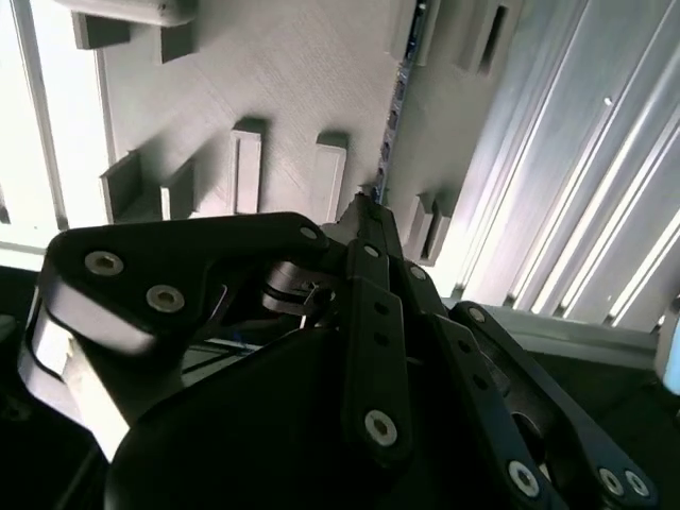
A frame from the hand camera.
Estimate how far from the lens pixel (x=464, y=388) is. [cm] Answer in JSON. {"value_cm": 8.2}
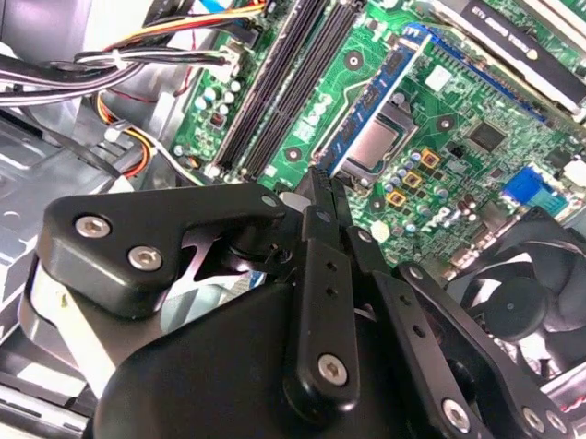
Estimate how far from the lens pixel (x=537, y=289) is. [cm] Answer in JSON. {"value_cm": 19.0}
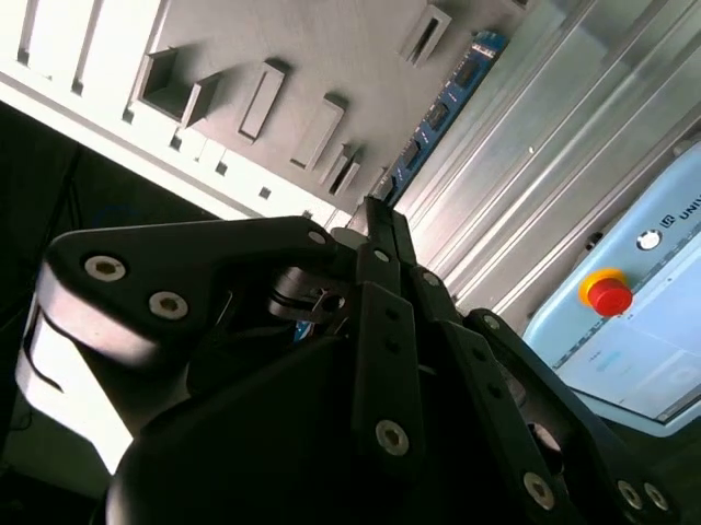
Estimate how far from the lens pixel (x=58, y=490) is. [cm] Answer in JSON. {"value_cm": 184.3}
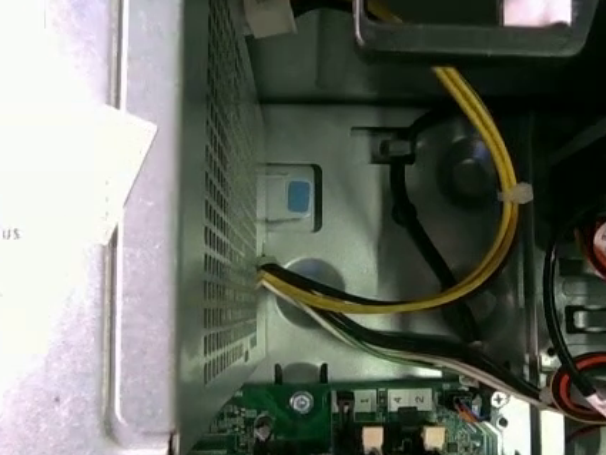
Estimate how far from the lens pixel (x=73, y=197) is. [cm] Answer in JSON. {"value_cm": 6.8}
